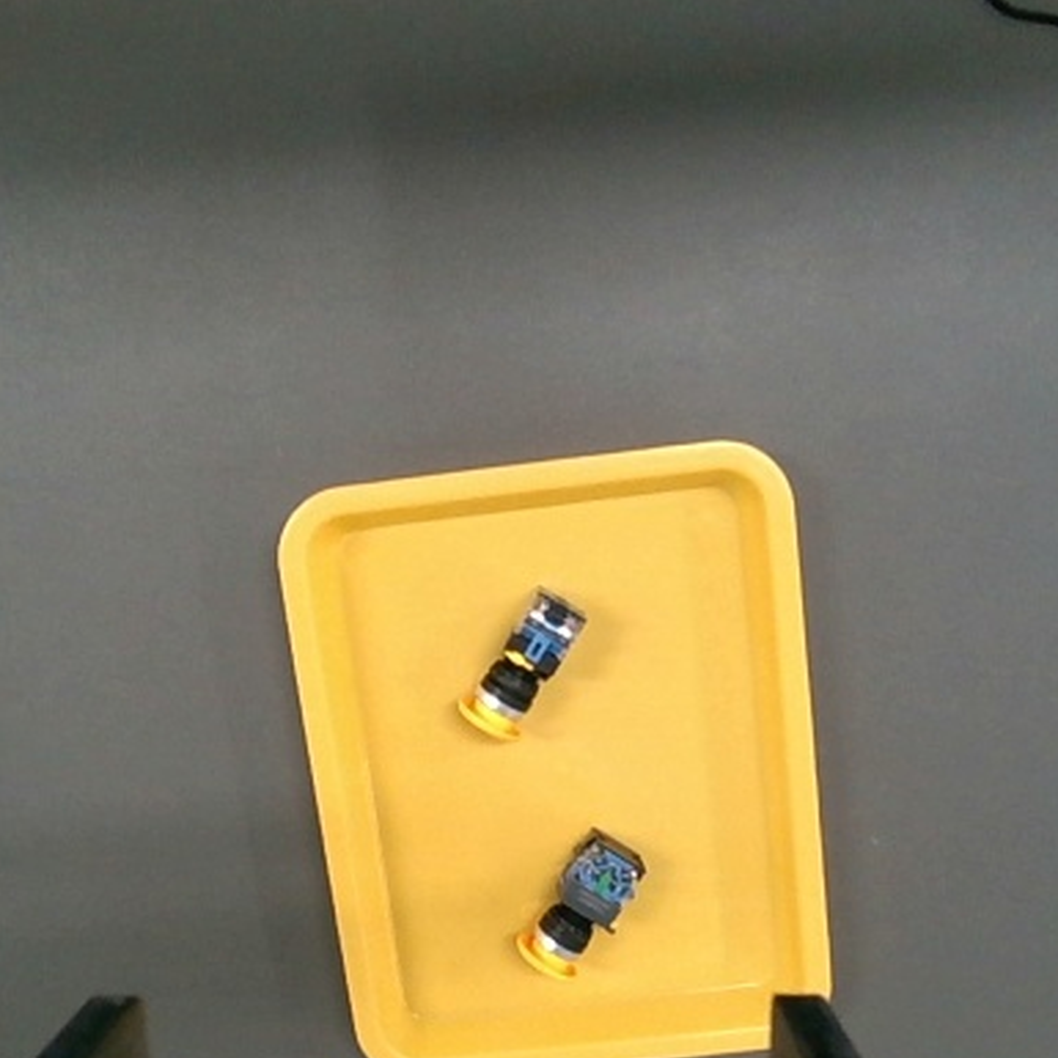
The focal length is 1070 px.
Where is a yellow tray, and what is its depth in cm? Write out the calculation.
Position in the image: (669, 737)
Endpoints: (318, 794), (812, 736)
Apparent span = sqrt((812 - 318)^2 + (794 - 736)^2) = 497 px
Actual span ≈ 26.4 cm
Depth = focal length * actual span / apparent span = 1070 * 26.4 / 497 = 56.8 cm
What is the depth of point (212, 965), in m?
0.624
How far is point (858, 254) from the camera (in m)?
0.543
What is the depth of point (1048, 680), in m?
0.578
